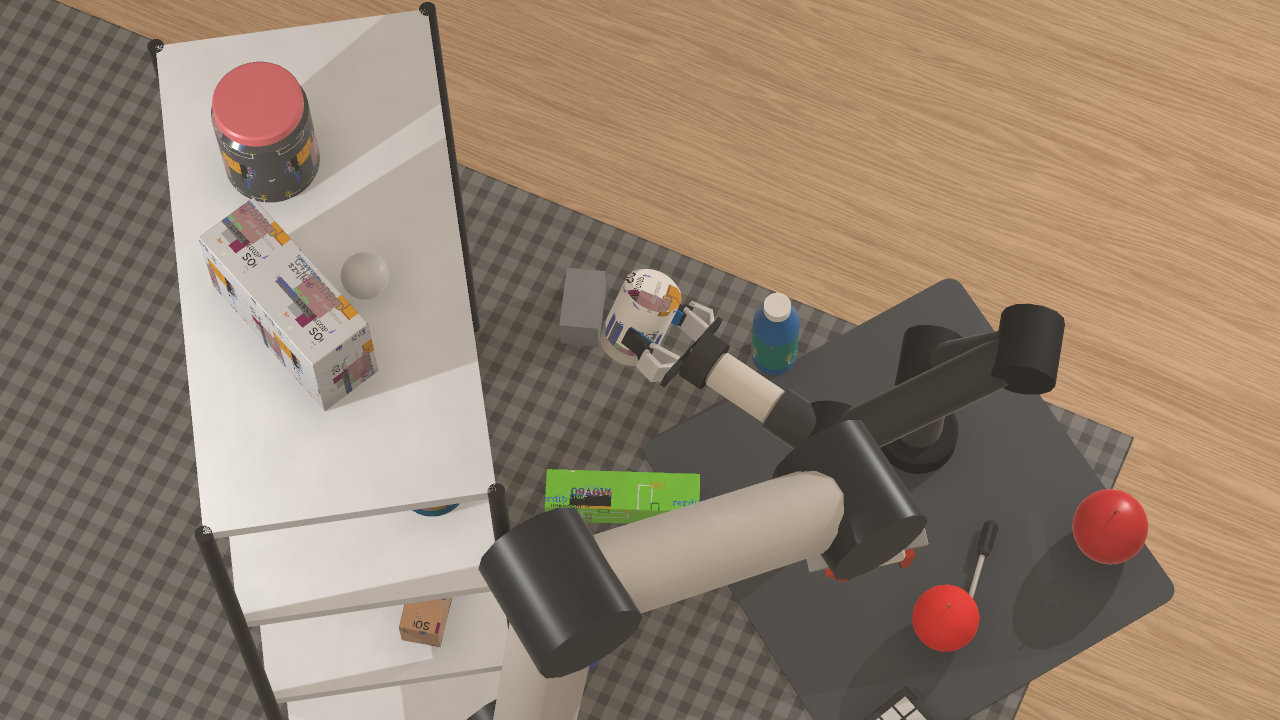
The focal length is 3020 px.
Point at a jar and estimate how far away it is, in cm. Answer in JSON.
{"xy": [640, 312], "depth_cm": 321.3}
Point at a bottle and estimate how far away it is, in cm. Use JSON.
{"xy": [775, 335], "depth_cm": 335.0}
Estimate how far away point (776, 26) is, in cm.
449.1
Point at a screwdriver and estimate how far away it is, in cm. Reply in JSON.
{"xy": [984, 549], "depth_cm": 332.9}
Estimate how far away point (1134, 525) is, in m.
3.28
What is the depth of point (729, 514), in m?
2.76
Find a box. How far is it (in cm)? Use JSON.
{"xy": [289, 304], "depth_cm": 260.3}
